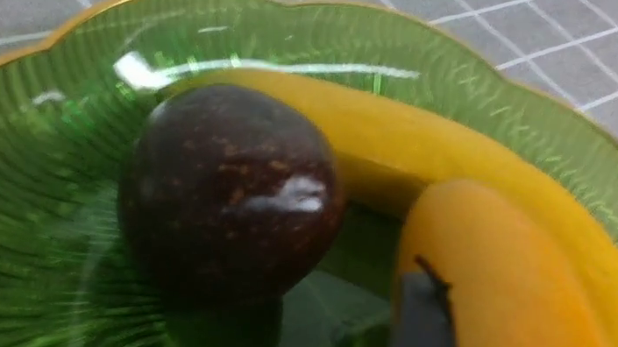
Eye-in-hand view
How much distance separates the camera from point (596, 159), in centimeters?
around 30.0 cm
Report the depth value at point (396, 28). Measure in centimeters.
around 31.4 cm
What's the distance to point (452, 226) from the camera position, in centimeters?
around 20.0 cm
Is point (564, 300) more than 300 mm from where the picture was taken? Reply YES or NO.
NO
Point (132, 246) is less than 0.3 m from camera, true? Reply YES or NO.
YES
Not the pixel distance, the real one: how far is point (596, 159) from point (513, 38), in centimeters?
around 16.8 cm
